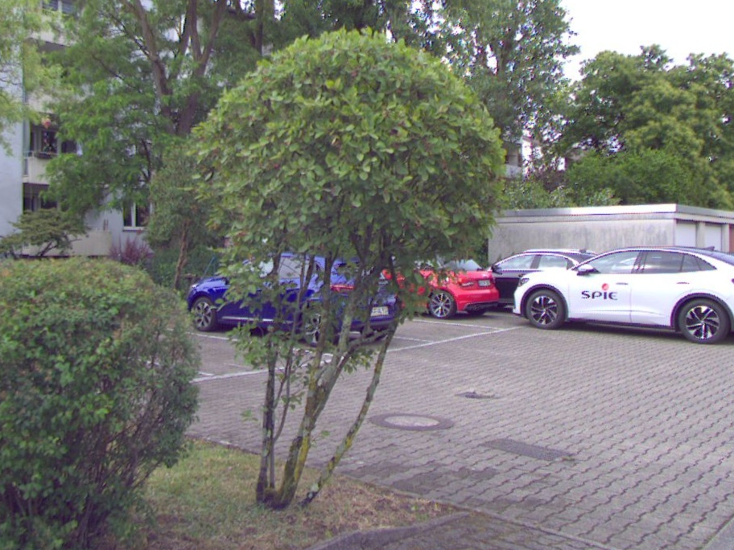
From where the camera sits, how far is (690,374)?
10517mm

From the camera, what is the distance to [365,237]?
435cm

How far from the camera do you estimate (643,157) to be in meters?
41.3

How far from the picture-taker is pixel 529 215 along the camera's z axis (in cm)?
2641

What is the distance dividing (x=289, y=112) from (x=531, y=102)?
45538 mm

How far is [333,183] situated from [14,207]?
29479 mm

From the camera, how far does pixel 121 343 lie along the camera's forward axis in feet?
39.1

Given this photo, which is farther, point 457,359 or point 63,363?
point 457,359

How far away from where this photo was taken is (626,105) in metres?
49.3

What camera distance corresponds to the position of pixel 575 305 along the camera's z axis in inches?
612

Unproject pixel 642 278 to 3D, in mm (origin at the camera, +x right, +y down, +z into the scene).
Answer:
(4772, 39, 14839)

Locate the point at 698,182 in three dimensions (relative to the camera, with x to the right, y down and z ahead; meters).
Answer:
(17.53, -4.86, 45.42)

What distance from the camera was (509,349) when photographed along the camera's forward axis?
12749 mm

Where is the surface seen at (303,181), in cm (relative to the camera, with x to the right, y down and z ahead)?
(-34, -48, 419)

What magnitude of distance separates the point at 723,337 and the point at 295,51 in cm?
1199

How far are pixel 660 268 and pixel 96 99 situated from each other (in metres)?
15.7

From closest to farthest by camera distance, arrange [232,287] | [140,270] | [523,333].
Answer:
[140,270] < [232,287] < [523,333]

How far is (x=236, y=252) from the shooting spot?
4.77m

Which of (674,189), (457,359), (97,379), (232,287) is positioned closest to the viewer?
(232,287)

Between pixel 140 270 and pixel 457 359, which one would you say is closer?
pixel 140 270

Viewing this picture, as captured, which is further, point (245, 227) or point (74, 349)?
point (74, 349)

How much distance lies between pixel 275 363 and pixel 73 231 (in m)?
19.9

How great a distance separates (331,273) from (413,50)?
4.71ft
